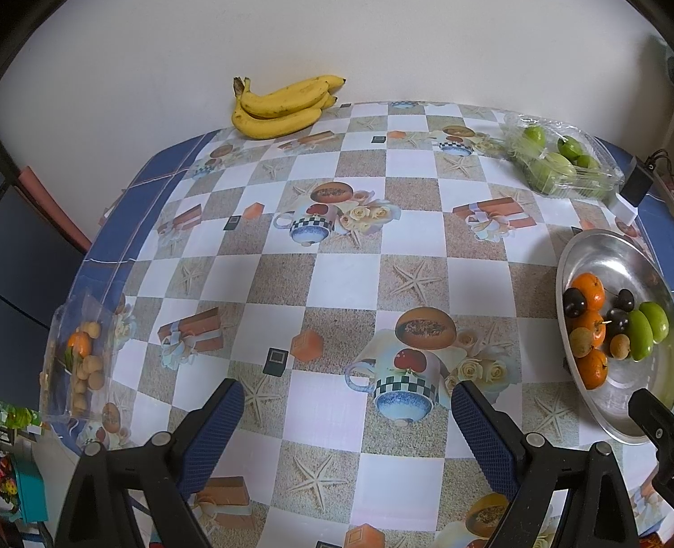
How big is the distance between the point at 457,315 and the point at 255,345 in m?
0.190

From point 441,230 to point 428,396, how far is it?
172 mm

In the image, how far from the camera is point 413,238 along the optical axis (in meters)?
0.280

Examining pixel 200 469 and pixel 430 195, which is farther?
pixel 430 195

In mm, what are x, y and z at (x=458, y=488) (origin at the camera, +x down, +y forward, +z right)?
(161, 148, 94)

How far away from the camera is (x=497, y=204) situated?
286mm

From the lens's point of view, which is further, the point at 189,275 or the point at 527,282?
the point at 189,275

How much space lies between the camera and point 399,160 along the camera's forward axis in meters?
0.352

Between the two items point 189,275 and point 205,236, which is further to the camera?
point 205,236

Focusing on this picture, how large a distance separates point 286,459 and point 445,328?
17.7 cm

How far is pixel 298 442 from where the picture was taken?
194 millimetres

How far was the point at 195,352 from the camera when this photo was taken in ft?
0.843

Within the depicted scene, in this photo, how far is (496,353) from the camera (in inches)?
7.95

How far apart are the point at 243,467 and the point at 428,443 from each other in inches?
6.27

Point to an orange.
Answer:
(79, 341)

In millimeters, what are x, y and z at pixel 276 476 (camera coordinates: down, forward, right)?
(166, 179, -53)

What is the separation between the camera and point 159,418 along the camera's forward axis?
0.734ft

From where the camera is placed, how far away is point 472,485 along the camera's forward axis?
14.6 centimetres
